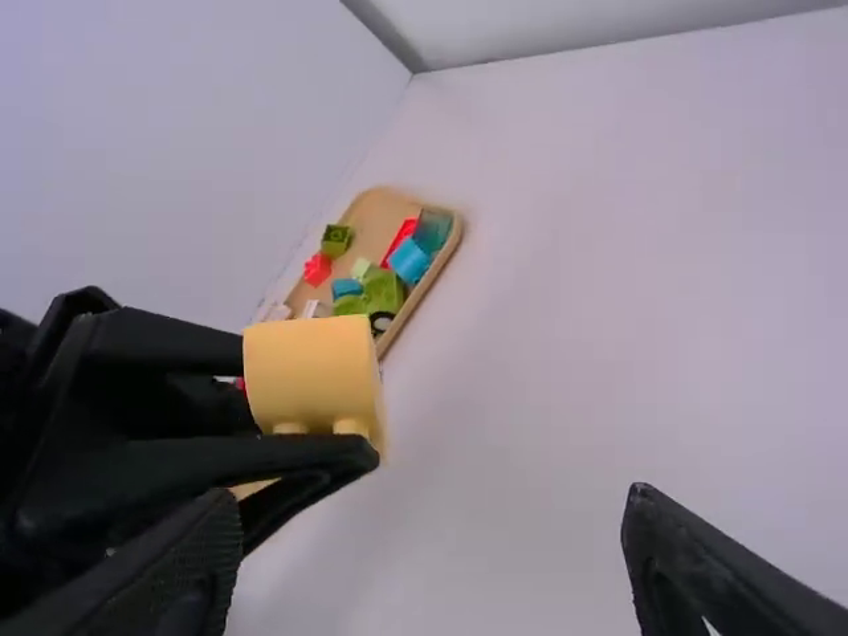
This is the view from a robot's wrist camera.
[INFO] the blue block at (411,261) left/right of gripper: left
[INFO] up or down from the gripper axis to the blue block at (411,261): down
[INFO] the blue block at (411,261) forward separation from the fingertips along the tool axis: 39.4 cm
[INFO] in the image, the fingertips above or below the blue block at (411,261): below
